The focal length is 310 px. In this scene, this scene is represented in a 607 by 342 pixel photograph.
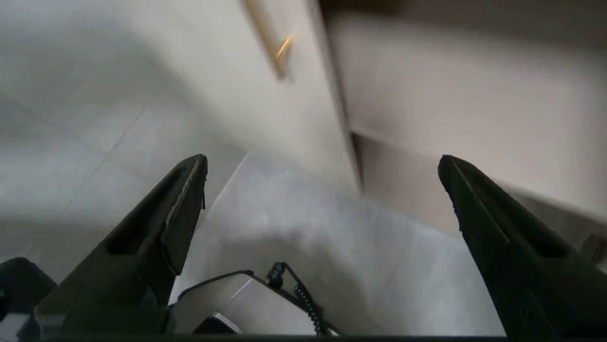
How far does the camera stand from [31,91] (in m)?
0.478
